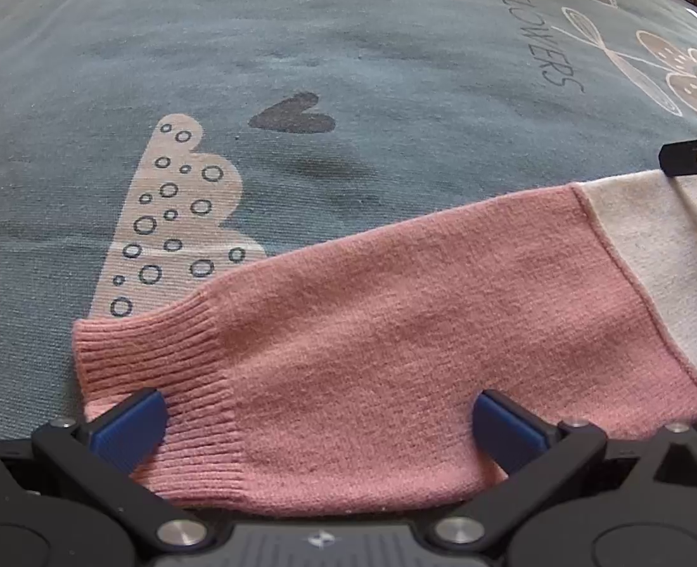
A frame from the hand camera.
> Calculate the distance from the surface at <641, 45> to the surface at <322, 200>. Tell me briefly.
Close to 348 mm.
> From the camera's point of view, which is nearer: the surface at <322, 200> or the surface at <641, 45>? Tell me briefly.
Pretty sure it's the surface at <322, 200>.
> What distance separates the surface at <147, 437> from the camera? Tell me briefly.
Maybe 122 mm.
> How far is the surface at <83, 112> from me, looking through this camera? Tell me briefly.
217 mm or so.
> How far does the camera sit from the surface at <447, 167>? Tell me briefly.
210 mm, roughly.
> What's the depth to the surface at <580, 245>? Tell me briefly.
Close to 188 mm.
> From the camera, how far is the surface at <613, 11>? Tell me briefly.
Roughly 353 mm from the viewpoint.
